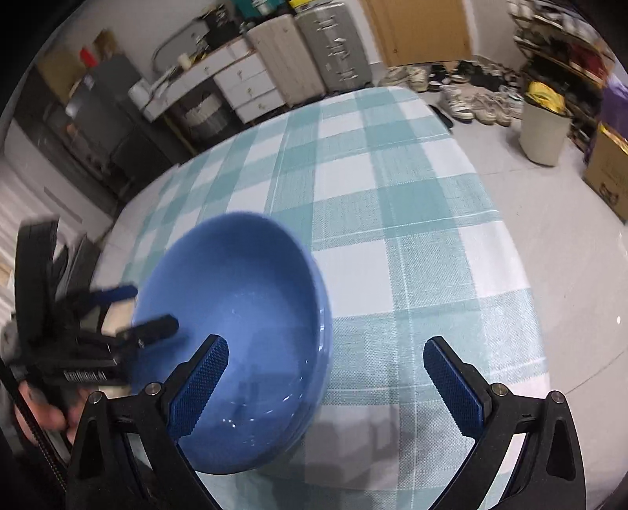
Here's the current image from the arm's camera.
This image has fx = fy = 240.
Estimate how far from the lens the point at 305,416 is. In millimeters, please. 95
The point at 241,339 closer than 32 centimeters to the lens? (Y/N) Y
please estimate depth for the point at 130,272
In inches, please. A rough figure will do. 16
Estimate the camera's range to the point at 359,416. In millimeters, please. 164
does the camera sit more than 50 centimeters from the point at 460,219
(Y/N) N
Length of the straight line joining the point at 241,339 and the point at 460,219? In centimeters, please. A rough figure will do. 24
